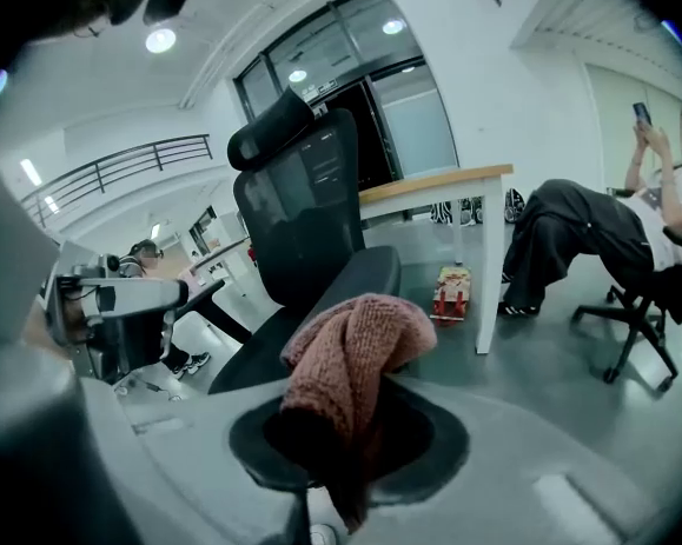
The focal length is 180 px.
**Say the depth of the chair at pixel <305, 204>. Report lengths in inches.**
Somewhere near 19.8in.

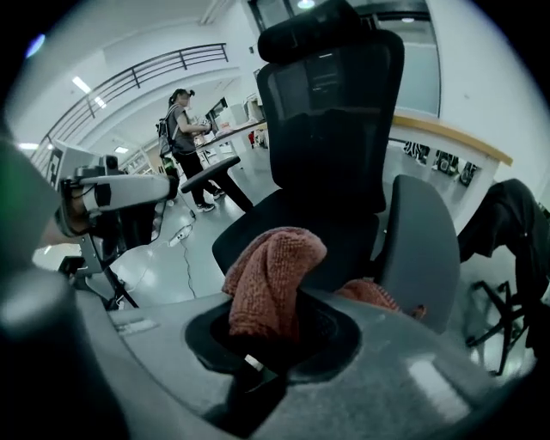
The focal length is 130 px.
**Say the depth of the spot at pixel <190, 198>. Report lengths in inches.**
Somewhere near 90.2in.

